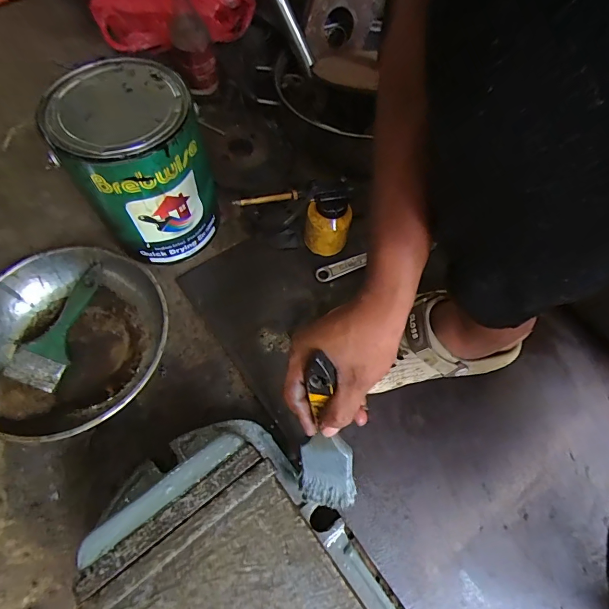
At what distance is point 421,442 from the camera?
0.461m

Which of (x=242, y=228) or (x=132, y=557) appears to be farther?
(x=242, y=228)

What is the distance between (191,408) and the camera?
0.487 metres

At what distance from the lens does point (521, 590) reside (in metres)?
0.404

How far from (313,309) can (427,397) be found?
0.622ft

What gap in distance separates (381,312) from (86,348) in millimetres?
431

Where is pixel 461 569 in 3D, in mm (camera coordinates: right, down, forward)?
(165, 279, 409)

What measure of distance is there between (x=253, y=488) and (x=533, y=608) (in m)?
0.322

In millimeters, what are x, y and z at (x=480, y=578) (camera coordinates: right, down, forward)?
(183, 286, 405)

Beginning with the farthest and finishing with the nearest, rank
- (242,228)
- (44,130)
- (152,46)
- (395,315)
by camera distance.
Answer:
(152,46)
(242,228)
(44,130)
(395,315)

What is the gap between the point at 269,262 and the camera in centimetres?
58.7

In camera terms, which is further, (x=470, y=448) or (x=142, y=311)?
(x=142, y=311)

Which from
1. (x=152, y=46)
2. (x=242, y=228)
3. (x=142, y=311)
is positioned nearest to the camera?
(x=142, y=311)

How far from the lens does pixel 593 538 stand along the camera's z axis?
42.8 centimetres

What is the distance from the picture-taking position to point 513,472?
0.455 meters

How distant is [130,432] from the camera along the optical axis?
473 mm

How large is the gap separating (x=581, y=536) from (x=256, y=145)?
701 mm

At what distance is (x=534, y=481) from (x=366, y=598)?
23.3 cm

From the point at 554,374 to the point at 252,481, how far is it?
408 mm

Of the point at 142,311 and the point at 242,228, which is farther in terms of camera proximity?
the point at 242,228

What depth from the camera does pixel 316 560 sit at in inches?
12.44

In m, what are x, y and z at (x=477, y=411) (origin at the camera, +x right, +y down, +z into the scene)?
(0.211, 0.131, 0.476)

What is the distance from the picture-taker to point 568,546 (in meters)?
0.423
